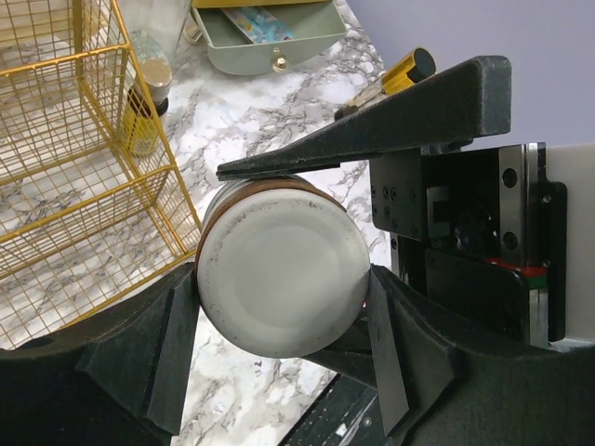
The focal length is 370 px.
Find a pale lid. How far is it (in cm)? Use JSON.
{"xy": [284, 262], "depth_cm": 13.3}
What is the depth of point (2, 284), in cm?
34.8
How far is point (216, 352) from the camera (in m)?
0.434
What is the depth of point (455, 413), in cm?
6.4
